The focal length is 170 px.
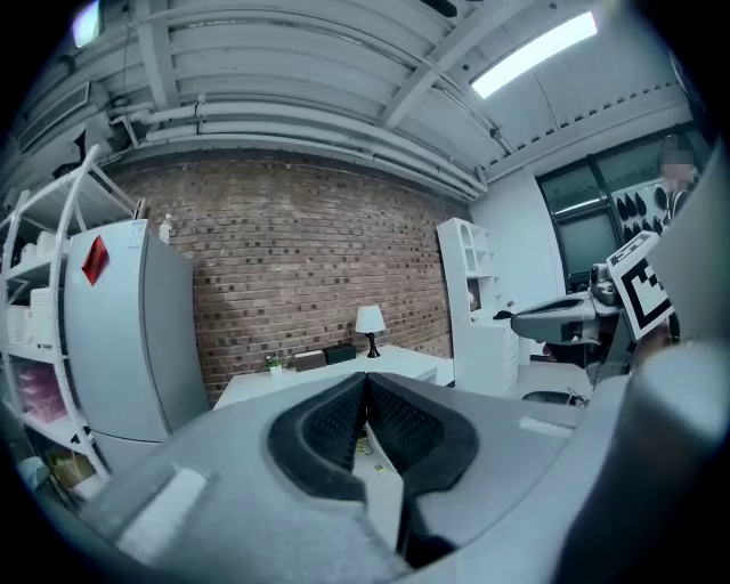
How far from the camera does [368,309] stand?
1.19 meters

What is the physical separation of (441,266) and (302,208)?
159.8cm

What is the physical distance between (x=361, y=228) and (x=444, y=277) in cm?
113.4

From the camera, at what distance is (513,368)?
54.48 inches

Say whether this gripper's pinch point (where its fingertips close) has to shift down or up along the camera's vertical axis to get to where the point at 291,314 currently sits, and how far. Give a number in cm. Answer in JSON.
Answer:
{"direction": "down", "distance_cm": 11.6}

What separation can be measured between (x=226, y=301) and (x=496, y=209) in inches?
136.49

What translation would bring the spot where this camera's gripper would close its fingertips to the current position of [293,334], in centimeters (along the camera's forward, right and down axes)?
(102.7, -50.7, 25.9)

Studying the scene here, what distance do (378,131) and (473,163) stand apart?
1.88 m

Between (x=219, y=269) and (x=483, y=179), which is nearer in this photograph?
(x=219, y=269)

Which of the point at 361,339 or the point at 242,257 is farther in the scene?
the point at 361,339

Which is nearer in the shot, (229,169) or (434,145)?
(229,169)

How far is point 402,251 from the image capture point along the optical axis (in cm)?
166.9

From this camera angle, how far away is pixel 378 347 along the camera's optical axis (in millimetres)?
1420

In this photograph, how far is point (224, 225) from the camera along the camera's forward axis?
98.4cm

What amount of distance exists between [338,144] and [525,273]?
281.9 centimetres

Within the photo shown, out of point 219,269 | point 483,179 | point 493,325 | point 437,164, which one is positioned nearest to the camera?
point 219,269

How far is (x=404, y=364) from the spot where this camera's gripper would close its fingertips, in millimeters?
1017

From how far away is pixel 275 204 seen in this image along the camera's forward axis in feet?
3.81

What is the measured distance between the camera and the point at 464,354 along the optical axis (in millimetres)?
1682

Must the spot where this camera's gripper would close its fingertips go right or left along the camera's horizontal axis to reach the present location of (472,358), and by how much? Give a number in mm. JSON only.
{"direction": "right", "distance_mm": 1136}

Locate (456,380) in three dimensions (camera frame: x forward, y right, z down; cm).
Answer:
(177.7, 108.6, 107.4)

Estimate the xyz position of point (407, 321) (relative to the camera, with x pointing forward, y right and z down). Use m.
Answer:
(1.604, 0.405, 0.295)

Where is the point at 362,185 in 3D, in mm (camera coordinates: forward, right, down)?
(1552, -30, -1035)

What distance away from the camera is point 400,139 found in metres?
1.27

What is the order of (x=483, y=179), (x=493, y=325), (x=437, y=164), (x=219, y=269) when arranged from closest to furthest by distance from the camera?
(x=219, y=269) → (x=493, y=325) → (x=437, y=164) → (x=483, y=179)

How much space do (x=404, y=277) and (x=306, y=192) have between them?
3.834 ft

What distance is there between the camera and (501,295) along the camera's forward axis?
225.7 centimetres
